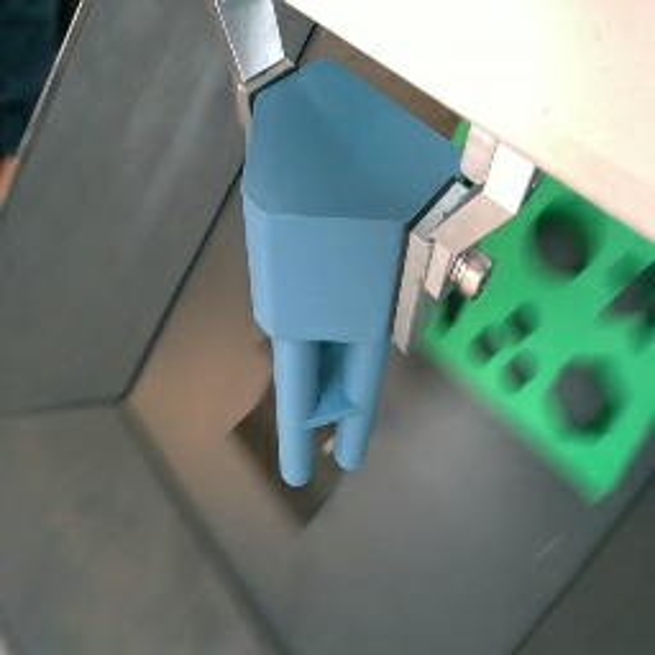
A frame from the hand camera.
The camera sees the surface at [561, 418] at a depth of 373 millimetres.
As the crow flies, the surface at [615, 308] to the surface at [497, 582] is 224 millimetres.
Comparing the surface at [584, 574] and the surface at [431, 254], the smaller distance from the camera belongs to the surface at [431, 254].
